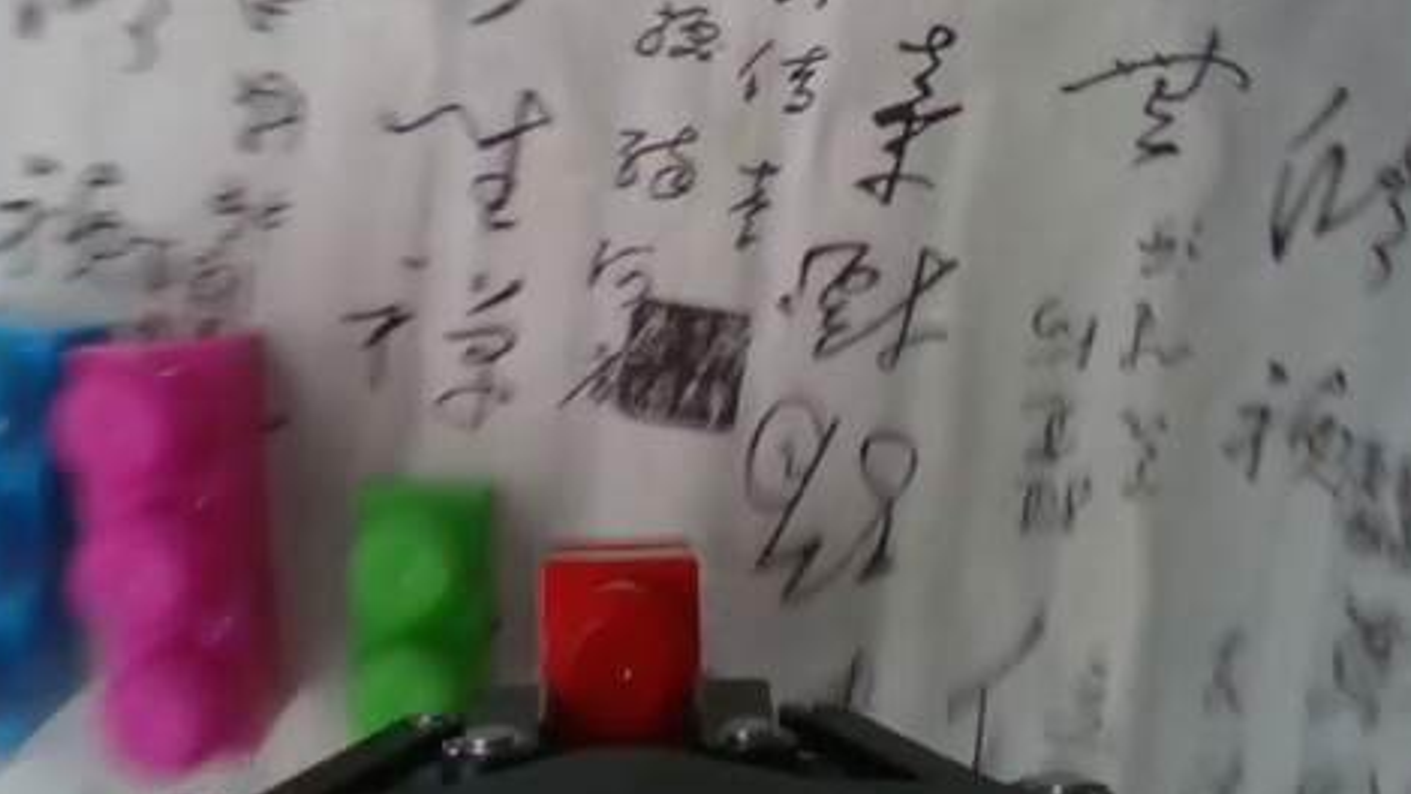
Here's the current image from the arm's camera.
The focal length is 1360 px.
(1) How long is the pink brick near (163, 401), measured along its longest visible side, in centimetres?
Solution: ~8.8 cm.
(2) At what distance from the camera does the green block near (416, 560) appear, in centimetres?
Solution: ~29.7 cm.
(3) distance camera the pink brick near (163, 401)
(in centimetres)
Solution: ~27.2 cm.
